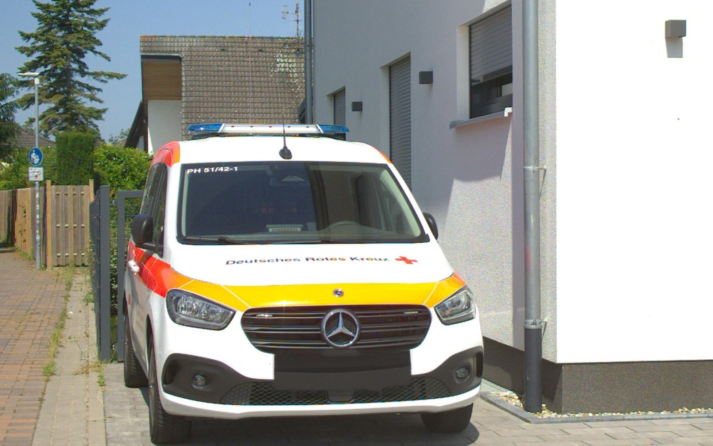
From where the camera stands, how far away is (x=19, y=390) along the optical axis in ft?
36.7

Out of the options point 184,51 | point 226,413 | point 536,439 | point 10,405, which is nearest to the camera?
point 226,413

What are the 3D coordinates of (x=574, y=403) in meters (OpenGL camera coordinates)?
(1.34, -1.10, -9.23)

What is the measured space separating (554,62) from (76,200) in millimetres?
25642

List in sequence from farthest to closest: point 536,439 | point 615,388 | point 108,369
point 108,369
point 615,388
point 536,439

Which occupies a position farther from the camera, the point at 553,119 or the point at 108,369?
the point at 108,369

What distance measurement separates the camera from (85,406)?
34.1ft

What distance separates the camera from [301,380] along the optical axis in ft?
25.0

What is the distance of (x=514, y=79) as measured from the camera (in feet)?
36.0

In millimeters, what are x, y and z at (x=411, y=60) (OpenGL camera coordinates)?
(531, 1554, -14447)

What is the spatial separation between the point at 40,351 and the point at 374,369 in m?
7.41

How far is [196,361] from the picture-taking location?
7597 millimetres

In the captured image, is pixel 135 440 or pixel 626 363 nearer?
pixel 135 440

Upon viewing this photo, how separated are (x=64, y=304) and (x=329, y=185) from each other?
36.5 feet

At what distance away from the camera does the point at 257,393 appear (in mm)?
7505

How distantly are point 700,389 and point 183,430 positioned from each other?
330 cm

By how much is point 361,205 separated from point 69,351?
451 cm

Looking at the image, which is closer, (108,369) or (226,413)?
(226,413)

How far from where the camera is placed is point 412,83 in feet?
50.0

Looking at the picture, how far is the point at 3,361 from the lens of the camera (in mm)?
13440

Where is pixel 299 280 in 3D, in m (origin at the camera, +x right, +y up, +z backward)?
(-0.30, -0.30, -7.79)

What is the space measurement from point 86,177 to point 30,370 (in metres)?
22.3

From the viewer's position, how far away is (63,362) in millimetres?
13094
